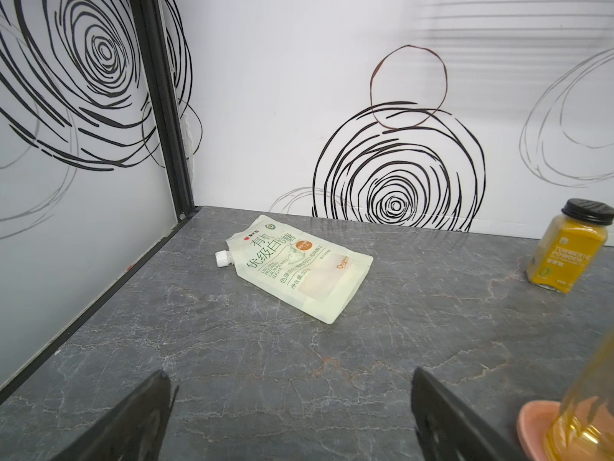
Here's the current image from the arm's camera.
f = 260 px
Is the separation between the pale spouted pouch and the tool tip below 40 centimetres? (yes/no) yes
side-to-side offset of the black cap from fingertips
Use cm. No need to be exact. Leave out the unit. Positive means right. +34
Compute the distance along the gripper's forward axis from the finger tips to the black cap. Use cm. No need to be exact. Leave out the unit. 21
